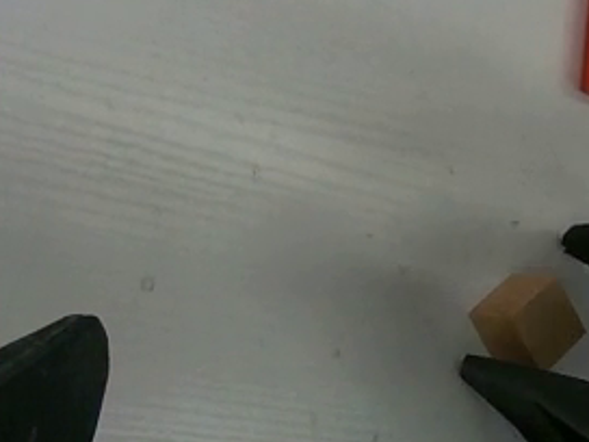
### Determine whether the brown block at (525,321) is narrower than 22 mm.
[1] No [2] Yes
1

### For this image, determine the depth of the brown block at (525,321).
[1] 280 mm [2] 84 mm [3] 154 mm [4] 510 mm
1

